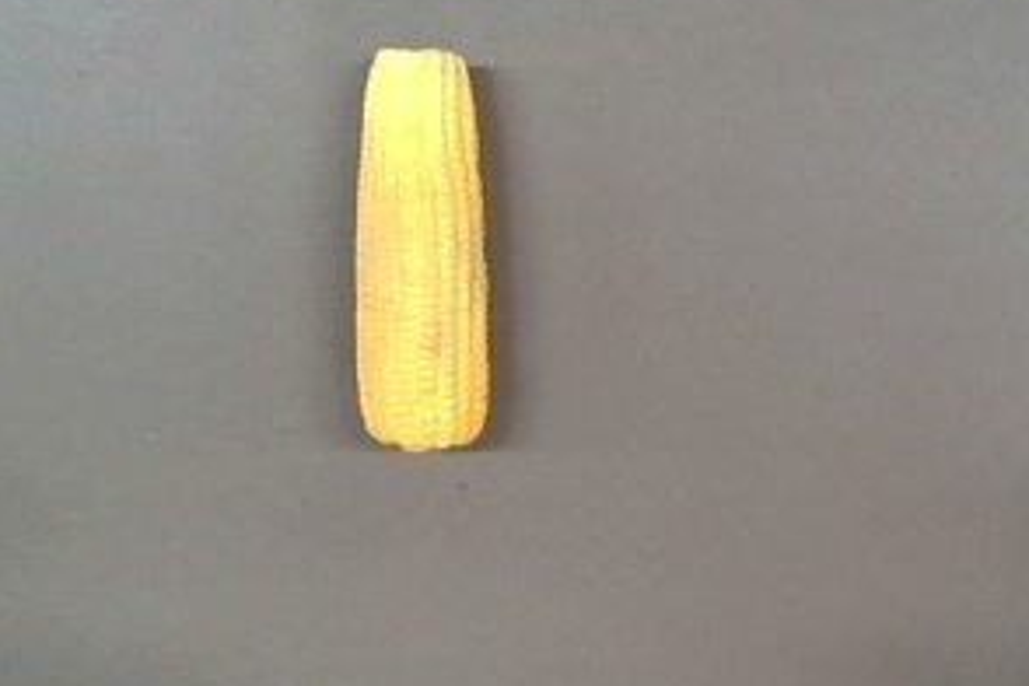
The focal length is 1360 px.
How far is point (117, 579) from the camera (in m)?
0.575
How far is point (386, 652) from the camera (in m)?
0.584
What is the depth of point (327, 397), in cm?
56.3
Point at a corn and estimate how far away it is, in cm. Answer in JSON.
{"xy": [421, 204], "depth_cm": 50.6}
